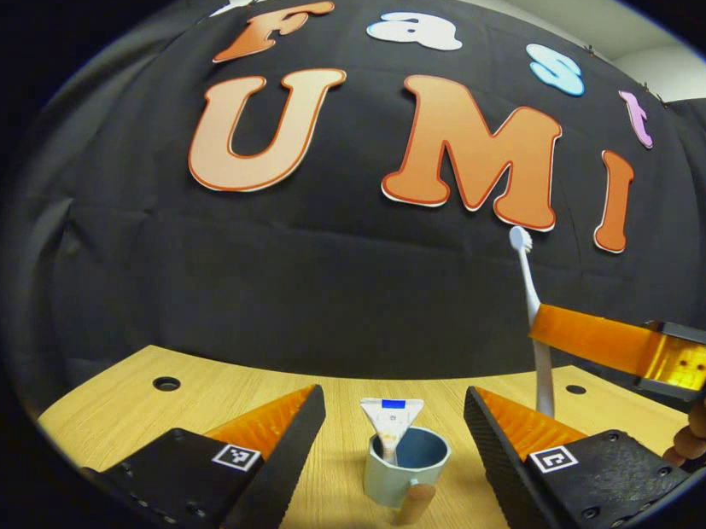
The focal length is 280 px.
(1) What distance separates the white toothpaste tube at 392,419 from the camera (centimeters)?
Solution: about 18.2 cm
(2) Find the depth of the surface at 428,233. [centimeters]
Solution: about 48.7 cm
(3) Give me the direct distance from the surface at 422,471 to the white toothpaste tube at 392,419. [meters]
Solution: about 0.069 m
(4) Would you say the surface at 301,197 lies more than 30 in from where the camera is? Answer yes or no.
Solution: no
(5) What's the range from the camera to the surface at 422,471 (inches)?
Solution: about 6.4 in
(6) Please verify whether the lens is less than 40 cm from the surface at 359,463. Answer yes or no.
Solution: yes
